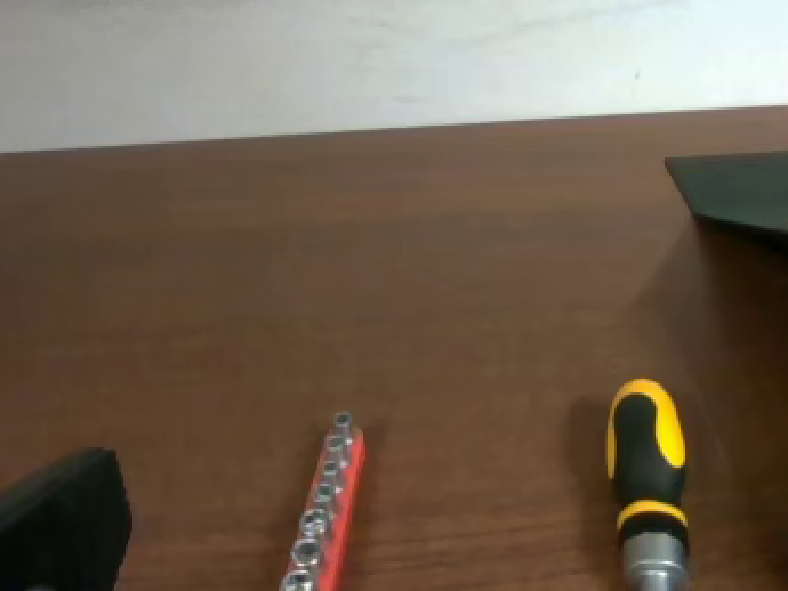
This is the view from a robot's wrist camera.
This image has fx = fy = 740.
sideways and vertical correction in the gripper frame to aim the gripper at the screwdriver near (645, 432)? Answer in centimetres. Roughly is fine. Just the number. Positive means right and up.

6, -13

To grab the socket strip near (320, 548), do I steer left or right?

left

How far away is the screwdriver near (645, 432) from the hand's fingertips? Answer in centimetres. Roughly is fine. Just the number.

21

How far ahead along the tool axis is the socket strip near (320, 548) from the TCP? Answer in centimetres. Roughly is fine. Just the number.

11

